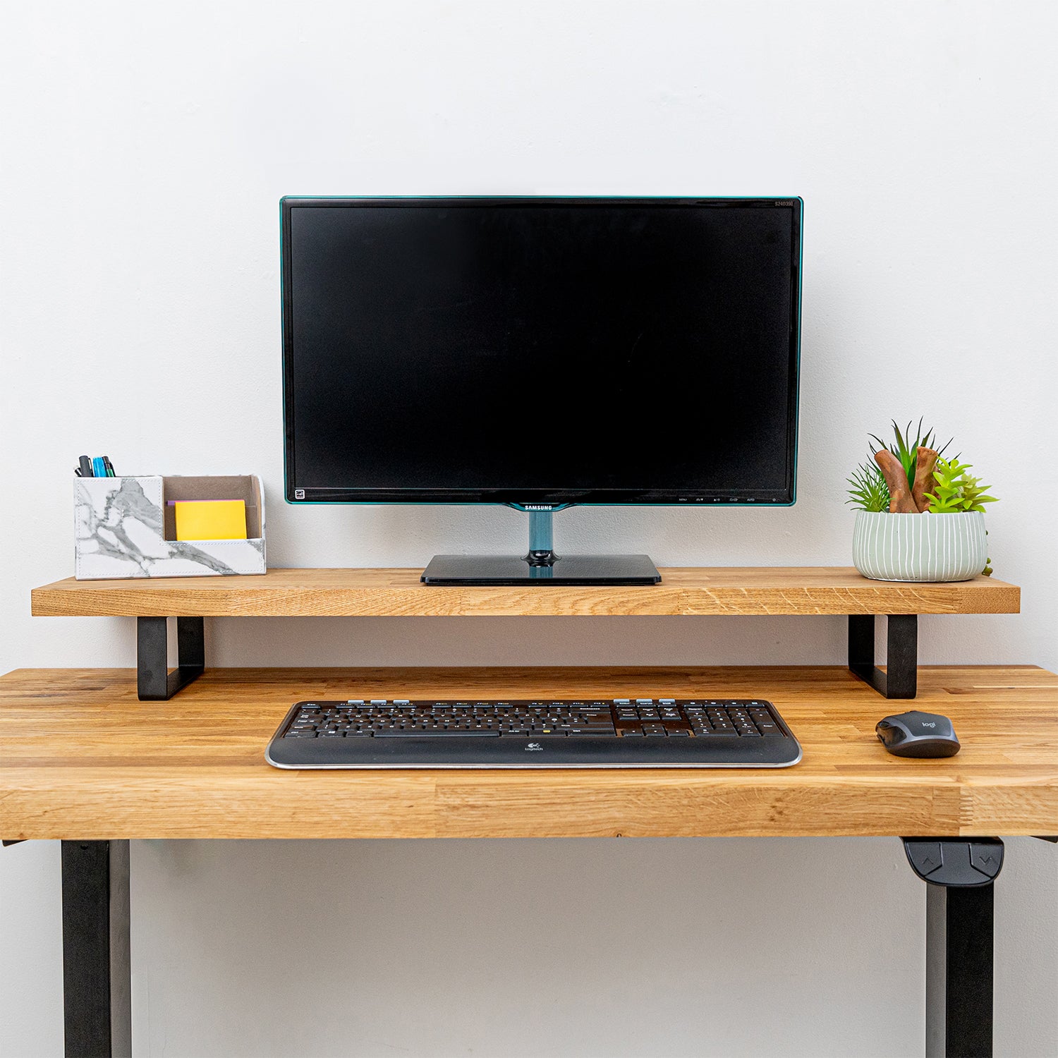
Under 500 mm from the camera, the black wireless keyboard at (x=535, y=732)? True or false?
false
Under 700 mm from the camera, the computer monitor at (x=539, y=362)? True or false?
false
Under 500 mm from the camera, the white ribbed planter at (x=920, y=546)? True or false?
false
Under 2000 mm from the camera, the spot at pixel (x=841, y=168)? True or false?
true
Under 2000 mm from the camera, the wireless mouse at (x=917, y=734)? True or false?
true
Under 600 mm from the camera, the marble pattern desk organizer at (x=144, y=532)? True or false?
false
